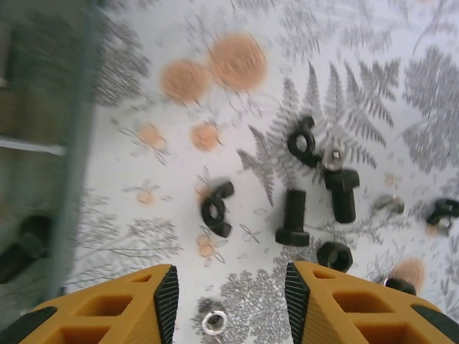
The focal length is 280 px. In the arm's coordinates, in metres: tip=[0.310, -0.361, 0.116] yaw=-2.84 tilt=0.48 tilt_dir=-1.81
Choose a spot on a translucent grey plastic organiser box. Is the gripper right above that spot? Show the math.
Translucent grey plastic organiser box: pixel (51, 64)
Going straight down, the gripper lands at: (192, 216)
Offset right in the picture ≈ -0.084 m
Offset up in the picture ≈ 0.100 m
Picture right, in the arm's axes = (cos(yaw), sin(yaw)) = (cos(-2.84), sin(-2.84)) = (-0.955, -0.297)
Picture up, in the arm's axes = (-sin(yaw), cos(yaw)) = (0.297, -0.955)
Move = offset right * picture right + offset up * picture up = -0.084 * (-0.955, -0.297) + 0.100 * (0.297, -0.955) = (0.110, -0.071) m
Target = tip + move = (0.310, -0.361) + (0.110, -0.071) = (0.420, -0.432) m
Length of the move = sqrt(0.110^2 + (-0.071)^2) = 0.131 m
Lined up (within 0.02 m)? 0.131 >= 0.02, so no
